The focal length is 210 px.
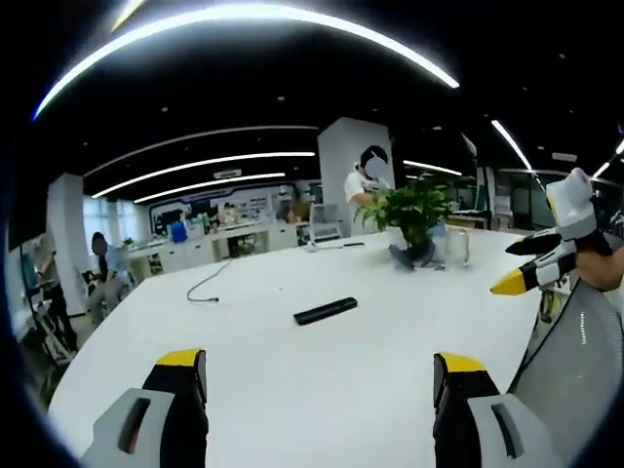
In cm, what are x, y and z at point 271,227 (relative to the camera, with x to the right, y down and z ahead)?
(-71.0, -32.2, 274.4)

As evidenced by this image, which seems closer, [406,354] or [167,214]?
[406,354]

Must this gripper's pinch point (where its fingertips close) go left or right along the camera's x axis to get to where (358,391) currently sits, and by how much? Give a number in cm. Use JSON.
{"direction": "right", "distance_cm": 4.9}

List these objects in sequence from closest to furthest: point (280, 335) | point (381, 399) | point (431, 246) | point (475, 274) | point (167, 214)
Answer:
point (381, 399) → point (280, 335) → point (475, 274) → point (431, 246) → point (167, 214)

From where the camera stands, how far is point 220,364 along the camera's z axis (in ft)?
0.951

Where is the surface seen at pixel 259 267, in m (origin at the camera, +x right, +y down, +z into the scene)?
(-0.279, 0.071, 0.873)

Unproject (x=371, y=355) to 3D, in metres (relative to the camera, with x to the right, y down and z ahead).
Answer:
(0.078, 0.167, 0.297)

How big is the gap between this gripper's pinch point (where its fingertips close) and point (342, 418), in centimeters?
16.3

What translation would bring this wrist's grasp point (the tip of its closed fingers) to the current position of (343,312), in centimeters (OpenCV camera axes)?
(4.7, 8.6, 32.3)

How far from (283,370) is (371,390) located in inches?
5.46

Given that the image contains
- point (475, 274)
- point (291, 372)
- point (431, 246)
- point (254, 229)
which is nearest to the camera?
point (291, 372)

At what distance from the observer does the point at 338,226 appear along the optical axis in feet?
10.166

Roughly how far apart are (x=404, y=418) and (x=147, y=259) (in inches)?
158.73

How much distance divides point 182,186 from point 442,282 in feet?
18.806

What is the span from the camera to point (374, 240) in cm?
118.0

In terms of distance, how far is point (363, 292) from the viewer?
0.537 meters

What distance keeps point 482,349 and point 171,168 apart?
17.670 feet

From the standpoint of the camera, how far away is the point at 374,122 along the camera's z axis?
10.396 feet

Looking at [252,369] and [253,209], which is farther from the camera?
[253,209]

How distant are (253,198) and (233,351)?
5.397 metres

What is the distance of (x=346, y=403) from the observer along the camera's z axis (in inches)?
8.26

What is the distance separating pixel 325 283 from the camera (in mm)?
630

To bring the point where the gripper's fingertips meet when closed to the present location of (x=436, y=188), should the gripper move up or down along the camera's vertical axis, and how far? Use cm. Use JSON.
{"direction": "up", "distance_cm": 29.6}

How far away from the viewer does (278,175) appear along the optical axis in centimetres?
531.4

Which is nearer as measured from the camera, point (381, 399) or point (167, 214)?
point (381, 399)

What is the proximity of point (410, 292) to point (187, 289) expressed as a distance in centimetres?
77.6

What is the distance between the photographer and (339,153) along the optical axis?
3140 millimetres
